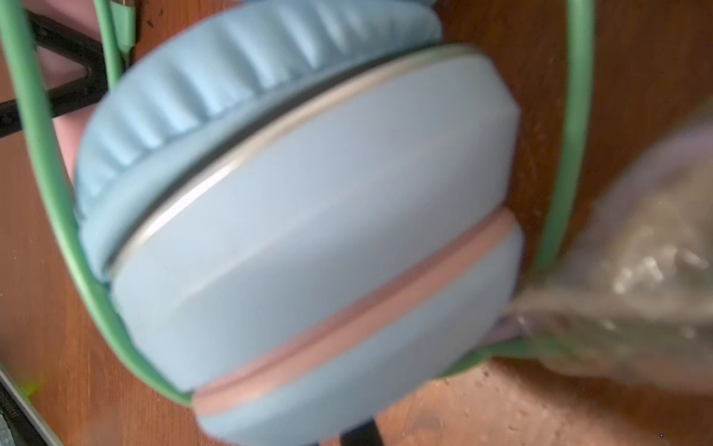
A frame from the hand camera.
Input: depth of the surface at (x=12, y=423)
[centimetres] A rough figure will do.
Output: Approximately 30 cm.
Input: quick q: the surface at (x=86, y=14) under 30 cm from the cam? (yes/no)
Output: yes
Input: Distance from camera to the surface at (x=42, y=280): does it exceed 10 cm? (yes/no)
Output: yes
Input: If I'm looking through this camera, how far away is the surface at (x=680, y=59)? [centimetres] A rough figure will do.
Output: 8 cm or so.
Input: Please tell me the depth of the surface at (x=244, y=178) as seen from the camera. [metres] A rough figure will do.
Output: 0.05 m, roughly.
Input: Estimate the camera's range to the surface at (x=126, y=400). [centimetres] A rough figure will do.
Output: I'd estimate 22 cm.
